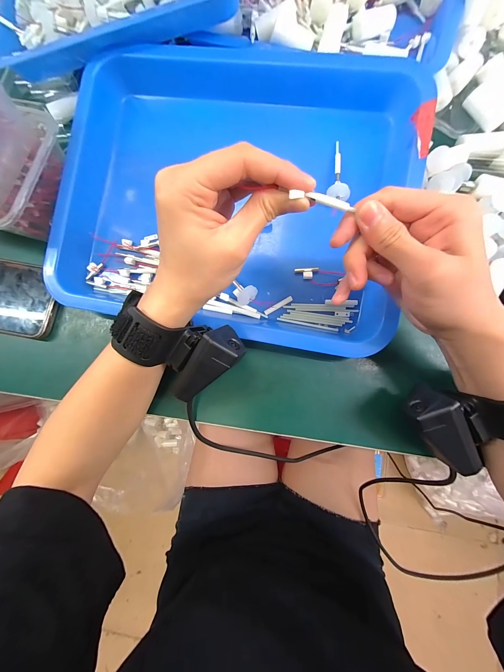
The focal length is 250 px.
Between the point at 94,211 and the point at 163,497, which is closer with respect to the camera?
the point at 94,211

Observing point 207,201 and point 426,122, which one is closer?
point 207,201

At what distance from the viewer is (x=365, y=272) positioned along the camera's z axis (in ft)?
0.54

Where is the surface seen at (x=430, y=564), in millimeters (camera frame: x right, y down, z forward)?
(612, 786, 852)

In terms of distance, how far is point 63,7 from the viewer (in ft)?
0.79

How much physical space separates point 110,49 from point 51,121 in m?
0.10

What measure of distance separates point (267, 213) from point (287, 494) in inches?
17.23

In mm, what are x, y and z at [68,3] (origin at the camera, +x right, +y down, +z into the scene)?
(-177, -323, 240)

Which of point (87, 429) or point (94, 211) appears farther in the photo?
point (94, 211)

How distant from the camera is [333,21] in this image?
23.8 cm

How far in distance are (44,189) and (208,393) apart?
0.967 ft

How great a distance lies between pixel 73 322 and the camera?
0.26m

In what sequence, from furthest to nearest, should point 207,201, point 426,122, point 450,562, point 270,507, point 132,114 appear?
point 450,562 → point 270,507 → point 132,114 → point 426,122 → point 207,201

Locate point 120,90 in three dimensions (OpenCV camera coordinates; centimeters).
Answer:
(-14.0, -26.1, 26.3)

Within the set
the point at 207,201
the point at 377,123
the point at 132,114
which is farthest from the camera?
the point at 132,114

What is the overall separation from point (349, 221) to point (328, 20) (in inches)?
9.67

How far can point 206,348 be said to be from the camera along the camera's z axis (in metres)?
0.18

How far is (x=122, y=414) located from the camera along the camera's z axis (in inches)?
7.96

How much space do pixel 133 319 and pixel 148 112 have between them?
0.27m

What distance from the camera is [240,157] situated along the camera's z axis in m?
0.12

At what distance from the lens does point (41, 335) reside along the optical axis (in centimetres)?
25.9

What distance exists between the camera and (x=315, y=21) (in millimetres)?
252

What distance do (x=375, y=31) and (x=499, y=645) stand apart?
0.58 m
